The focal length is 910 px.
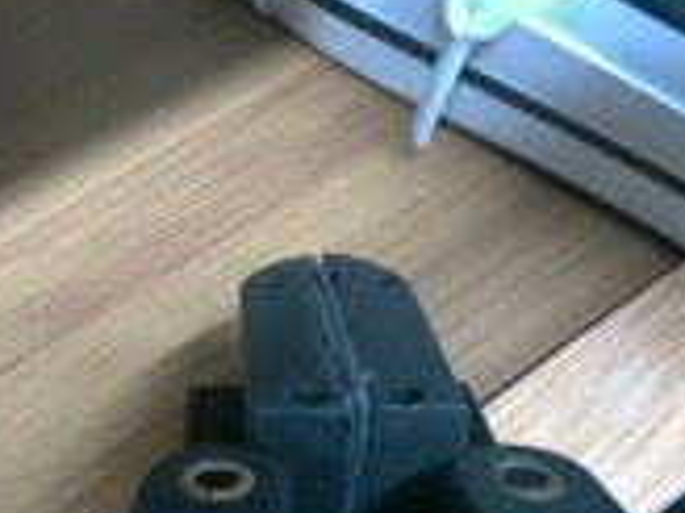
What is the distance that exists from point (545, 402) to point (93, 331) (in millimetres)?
59

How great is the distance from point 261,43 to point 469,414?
3.43 inches

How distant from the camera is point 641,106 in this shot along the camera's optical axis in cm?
10.9

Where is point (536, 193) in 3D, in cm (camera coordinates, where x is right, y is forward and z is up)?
(2.7, 13.1, 0.9)

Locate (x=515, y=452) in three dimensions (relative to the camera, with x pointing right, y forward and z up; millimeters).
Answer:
(14, 77, -16)

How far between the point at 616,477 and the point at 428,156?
0.054 metres

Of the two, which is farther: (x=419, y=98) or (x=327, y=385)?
(x=419, y=98)

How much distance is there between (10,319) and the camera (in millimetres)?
121

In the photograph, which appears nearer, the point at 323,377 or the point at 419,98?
the point at 323,377

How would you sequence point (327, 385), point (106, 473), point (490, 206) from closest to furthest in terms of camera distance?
point (327, 385)
point (106, 473)
point (490, 206)

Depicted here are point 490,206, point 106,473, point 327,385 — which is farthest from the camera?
point 490,206

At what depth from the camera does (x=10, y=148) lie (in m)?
0.140

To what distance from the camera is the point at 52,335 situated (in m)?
0.120

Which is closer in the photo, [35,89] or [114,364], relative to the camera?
[114,364]

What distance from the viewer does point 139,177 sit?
0.135 metres

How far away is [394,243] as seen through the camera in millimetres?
127

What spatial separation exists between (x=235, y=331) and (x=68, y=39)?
6.6 centimetres

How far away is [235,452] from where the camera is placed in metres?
0.073

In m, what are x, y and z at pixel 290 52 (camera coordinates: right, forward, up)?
(-0.009, 0.150, 0.033)

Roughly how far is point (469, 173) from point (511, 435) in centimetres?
4.3

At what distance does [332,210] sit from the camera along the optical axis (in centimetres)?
13.1

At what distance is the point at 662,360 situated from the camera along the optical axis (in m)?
0.110
